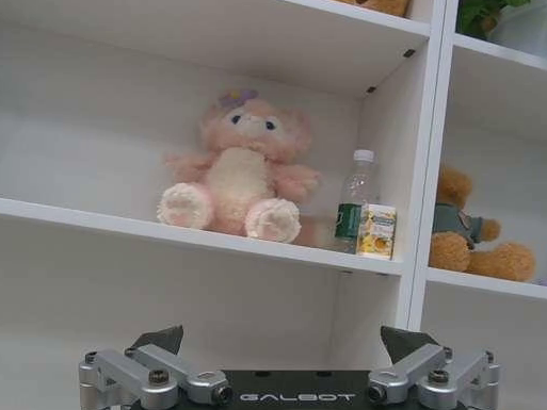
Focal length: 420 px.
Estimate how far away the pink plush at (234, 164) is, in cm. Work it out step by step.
Physical size ≈ 22.3 cm
Edges: (180, 156), (319, 178)
Size in the image = √((319 - 180)² + (178 - 156)²) = 141 px
Depth = focal length × physical size / size in the image = 420 × 22.3 / 141 = 66.4 cm
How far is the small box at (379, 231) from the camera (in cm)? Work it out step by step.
Physical size ≈ 5.0 cm
Edges: (358, 229), (393, 233)
Size in the image = √((393 - 358)² + (233 - 229)²) = 35 px
Depth = focal length × physical size / size in the image = 420 × 5.0 / 35 = 60.0 cm
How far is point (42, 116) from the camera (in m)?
0.726
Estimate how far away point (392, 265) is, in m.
0.567
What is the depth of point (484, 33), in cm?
73.8
